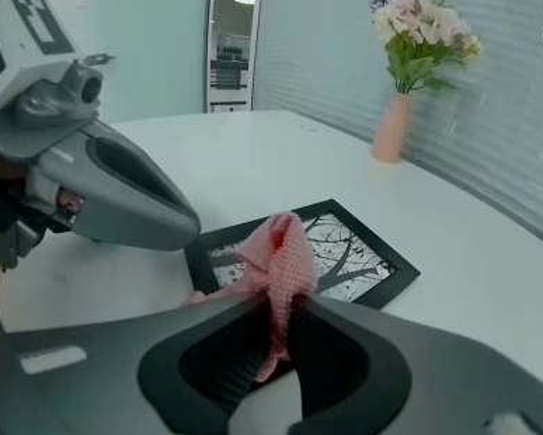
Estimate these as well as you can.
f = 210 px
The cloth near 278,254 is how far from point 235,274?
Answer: 4.9 cm
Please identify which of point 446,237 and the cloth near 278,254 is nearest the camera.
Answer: the cloth near 278,254
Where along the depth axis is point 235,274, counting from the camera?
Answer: 14.4 cm
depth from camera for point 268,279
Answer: 10.9 cm
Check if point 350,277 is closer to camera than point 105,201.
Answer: no
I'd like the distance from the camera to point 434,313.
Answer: 13.4 cm
